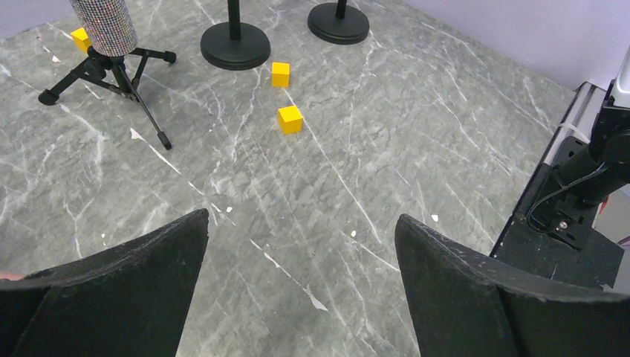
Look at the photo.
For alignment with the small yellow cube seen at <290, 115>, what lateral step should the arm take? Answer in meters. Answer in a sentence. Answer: The side offset from the fingertips to the small yellow cube seen at <290, 115> works out to 0.028 m left.
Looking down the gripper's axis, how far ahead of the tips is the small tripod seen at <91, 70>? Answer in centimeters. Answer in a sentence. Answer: The small tripod seen at <91, 70> lies ahead of the gripper tips, along the gripper axis, by 23.5 cm.
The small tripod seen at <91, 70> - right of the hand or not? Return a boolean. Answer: False
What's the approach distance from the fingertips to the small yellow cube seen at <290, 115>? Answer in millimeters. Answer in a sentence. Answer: The axial distance from the jaws to the small yellow cube seen at <290, 115> is 249 mm.
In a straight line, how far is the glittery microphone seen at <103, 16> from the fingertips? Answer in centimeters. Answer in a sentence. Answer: The glittery microphone seen at <103, 16> sits 25.1 cm from the gripper's fingertips.
